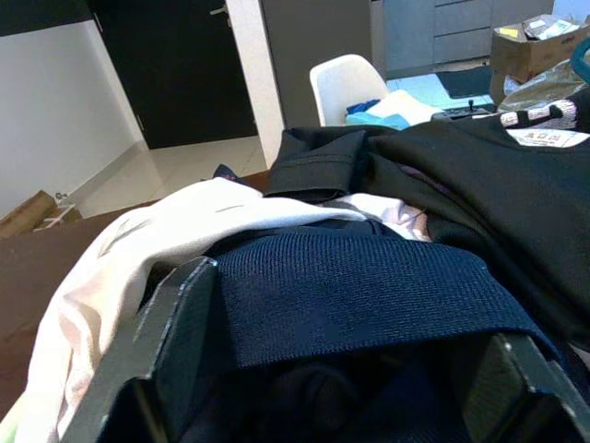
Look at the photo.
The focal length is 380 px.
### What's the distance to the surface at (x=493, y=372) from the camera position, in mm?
75 mm

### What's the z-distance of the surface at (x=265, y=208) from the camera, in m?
0.132 m

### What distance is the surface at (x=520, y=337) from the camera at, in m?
0.075 m

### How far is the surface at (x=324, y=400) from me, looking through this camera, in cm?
11.2 cm

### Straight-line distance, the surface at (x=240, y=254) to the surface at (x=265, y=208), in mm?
29 mm

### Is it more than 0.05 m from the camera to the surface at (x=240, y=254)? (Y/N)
Y

